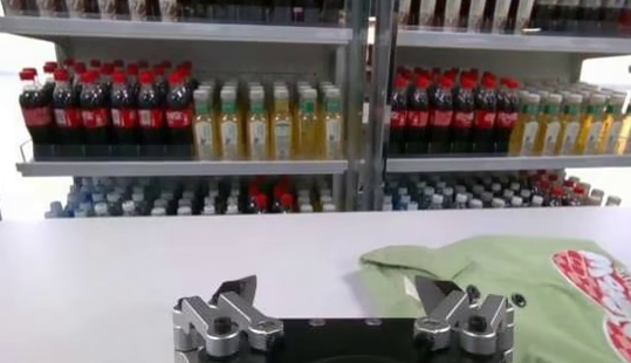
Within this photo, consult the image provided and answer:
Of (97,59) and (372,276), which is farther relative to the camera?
(97,59)

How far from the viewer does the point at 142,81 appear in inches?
40.21

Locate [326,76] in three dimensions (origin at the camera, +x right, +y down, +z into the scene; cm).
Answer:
(3.8, -37.8, 139.5)

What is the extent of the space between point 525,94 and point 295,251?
3.372 feet

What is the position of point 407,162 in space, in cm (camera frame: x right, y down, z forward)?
(27.5, -5.7, 114.5)

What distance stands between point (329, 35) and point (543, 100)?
2.298 feet

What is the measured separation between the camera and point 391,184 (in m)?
1.387

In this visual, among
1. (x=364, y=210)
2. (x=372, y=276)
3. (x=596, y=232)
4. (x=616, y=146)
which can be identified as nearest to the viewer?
(x=372, y=276)

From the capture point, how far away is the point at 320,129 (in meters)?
1.123

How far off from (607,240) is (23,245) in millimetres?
802

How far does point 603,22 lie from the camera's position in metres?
1.164

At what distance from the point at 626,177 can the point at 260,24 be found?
6.268ft

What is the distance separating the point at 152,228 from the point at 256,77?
87.5 centimetres

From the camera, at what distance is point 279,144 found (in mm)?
1106

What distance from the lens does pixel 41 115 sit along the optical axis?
998mm

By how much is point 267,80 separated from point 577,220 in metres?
0.939

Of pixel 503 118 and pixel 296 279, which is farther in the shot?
pixel 503 118

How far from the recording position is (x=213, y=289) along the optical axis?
1.371ft

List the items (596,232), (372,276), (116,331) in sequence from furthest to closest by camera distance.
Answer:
(596,232)
(372,276)
(116,331)

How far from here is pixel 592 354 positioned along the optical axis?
312mm

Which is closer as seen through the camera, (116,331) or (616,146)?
(116,331)

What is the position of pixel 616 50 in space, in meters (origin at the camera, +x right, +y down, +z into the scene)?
(0.914, -0.396, 1.157)

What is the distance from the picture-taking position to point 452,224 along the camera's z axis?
588 millimetres
